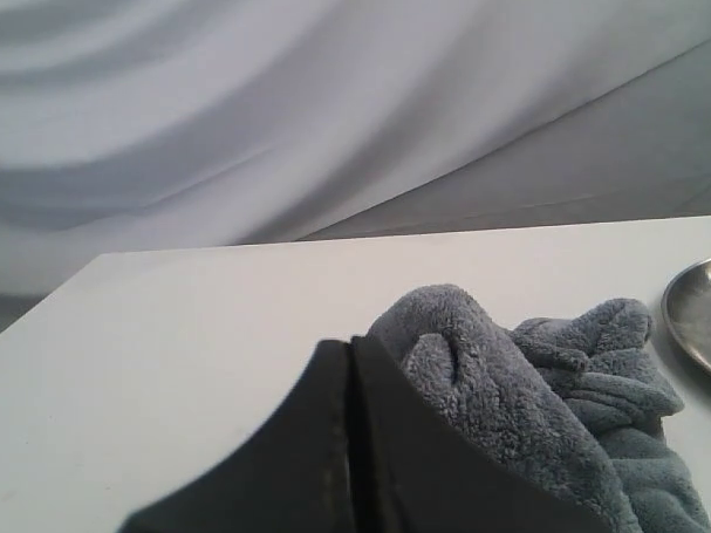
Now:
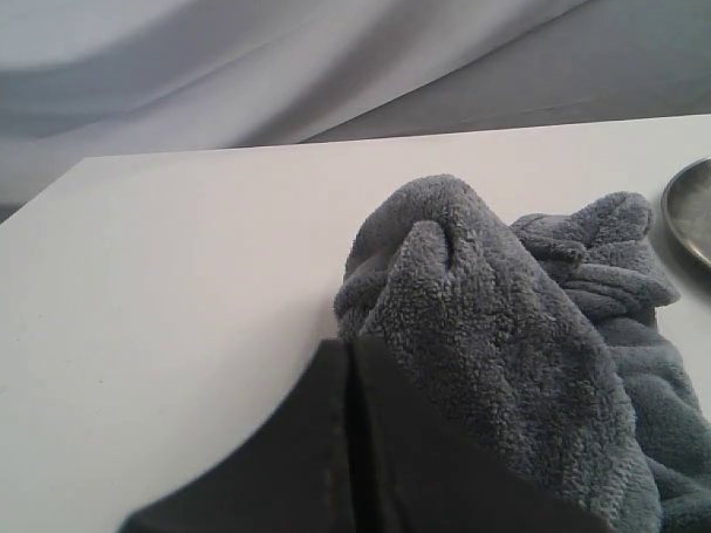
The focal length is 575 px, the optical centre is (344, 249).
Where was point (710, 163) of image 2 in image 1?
[706, 267]
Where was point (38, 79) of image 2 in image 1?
[59, 176]
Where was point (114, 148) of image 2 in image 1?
[128, 241]
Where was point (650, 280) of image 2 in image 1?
[653, 390]
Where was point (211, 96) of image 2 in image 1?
[224, 192]
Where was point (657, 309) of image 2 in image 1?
[663, 419]
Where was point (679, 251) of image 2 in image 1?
[682, 355]
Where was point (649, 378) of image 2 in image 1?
[657, 494]
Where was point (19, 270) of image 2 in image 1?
[30, 368]
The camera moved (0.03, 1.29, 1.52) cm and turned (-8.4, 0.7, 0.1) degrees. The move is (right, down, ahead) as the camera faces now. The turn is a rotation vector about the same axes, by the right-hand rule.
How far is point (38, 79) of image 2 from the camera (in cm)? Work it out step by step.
Match in image 1: (59, 176)
Lens distortion: small
With the camera's turn undone = (59, 176) rotated by (8.4, -0.7, -0.1) degrees = (41, 88)
Shift in y = 88 - 79 = 9 px, too small to triangulate
Depth ≈ 116.7 cm
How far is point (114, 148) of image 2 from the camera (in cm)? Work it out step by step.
Match in image 1: (128, 241)
Lens distortion: small
With the camera's turn undone = (128, 241) rotated by (8.4, -0.7, -0.1) degrees = (117, 156)
Shift in y = 156 - 148 = 8 px, too small to triangulate
Depth ≈ 124.3 cm
